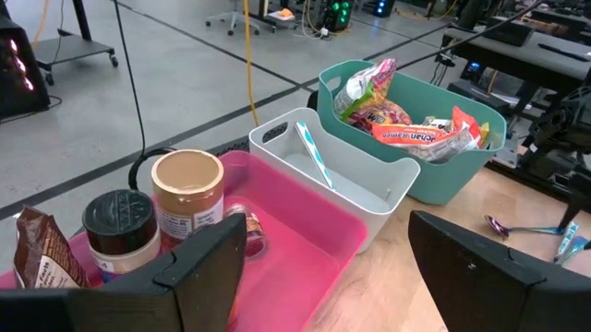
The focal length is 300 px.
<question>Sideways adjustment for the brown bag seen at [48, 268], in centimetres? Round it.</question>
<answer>Probably 16 centimetres to the left.</answer>
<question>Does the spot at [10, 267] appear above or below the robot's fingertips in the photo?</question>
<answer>In the photo, the spot at [10, 267] is below the robot's fingertips.</answer>
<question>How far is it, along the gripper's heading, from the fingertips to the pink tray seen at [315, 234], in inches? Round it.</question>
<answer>Approx. 8 inches.</answer>
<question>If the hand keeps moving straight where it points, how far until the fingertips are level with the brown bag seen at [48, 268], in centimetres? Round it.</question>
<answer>5 centimetres along the approach axis.</answer>
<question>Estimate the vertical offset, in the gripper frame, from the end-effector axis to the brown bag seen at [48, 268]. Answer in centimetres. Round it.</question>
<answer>The gripper's vertical error to the brown bag seen at [48, 268], expressed in its own frame, is 6 centimetres down.</answer>
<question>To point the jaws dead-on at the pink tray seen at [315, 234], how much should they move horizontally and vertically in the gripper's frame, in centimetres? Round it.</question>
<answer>The gripper should go 1 centimetre to the right and 13 centimetres down.</answer>
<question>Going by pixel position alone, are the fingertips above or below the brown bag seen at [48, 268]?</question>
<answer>In the image, the fingertips are above the brown bag seen at [48, 268].</answer>
